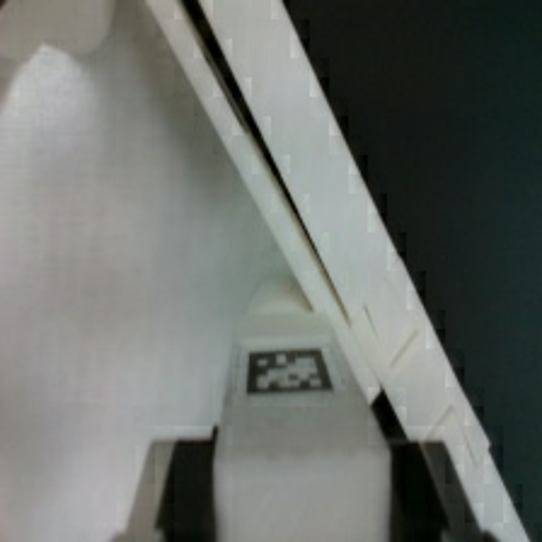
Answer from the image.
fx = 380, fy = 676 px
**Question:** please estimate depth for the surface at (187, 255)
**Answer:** 15.5 cm

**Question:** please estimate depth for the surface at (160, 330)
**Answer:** 15.9 cm

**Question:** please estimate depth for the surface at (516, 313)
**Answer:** 15.6 cm

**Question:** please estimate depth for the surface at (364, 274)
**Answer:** 12.7 cm

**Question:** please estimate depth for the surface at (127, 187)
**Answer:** 15.3 cm

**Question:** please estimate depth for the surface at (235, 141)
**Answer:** 12.3 cm

